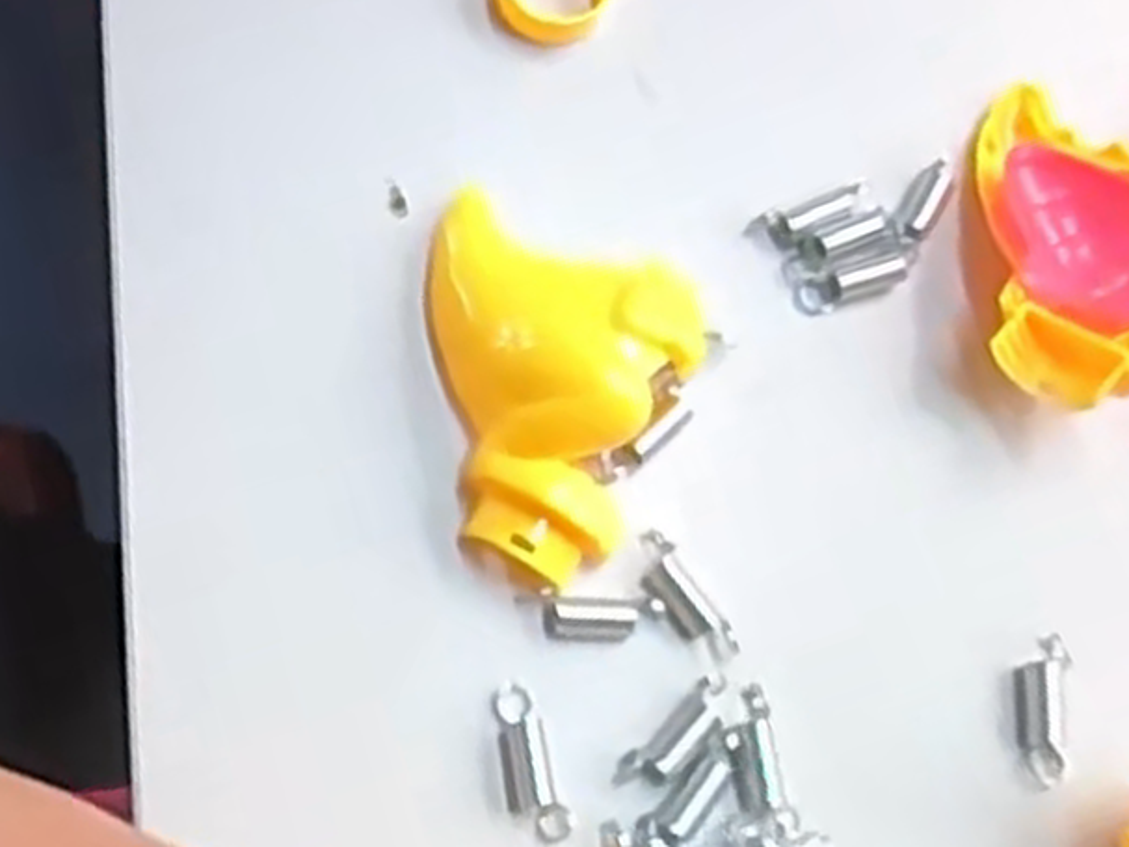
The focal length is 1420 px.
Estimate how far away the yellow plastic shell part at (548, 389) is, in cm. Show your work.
Opposite edges: (479, 190), (479, 556)
True size ~ 7.3 cm
Apparent size = 556 - 190 = 366 px
Distance = focal length * true size / apparent size = 1420 * 7.3 / 366 = 28.3 cm
